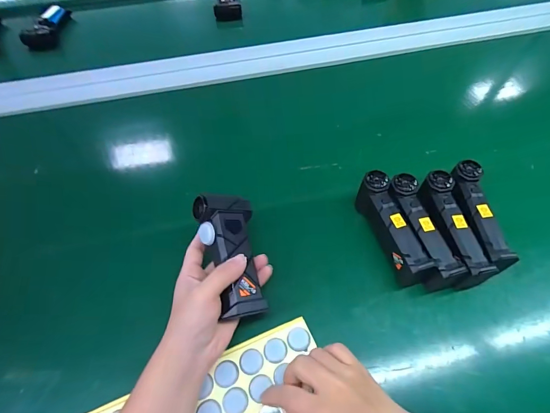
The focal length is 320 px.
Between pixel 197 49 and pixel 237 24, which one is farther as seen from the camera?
pixel 197 49

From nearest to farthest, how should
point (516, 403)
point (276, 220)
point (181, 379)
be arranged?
point (181, 379), point (516, 403), point (276, 220)

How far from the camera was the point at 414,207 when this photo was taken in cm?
42.3

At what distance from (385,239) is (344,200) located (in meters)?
0.162

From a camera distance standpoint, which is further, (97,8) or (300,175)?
(97,8)

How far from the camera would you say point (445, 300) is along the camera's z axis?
411 mm

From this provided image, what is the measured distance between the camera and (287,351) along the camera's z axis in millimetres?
385

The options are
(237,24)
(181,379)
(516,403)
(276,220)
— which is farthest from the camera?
(237,24)

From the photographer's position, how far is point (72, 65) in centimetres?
91.3

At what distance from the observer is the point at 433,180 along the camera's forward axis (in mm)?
436

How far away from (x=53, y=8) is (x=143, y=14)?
0.315 meters

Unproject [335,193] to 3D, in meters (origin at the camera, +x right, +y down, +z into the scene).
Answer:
(0.111, -0.023, 0.581)

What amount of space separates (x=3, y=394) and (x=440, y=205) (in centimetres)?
77.0

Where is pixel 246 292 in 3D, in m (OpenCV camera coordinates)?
(-0.033, 0.100, 0.367)

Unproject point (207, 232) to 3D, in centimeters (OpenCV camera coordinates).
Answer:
(-8.1, 3.1, 38.4)

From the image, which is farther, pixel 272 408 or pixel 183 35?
pixel 183 35

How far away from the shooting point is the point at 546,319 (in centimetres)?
39.6

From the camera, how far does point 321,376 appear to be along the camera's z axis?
32.2 cm

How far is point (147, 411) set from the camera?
29.8 centimetres

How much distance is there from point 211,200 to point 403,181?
0.855 ft

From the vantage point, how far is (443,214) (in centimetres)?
42.1

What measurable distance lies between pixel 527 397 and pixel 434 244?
19.3 centimetres

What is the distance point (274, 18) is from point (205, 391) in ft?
3.633
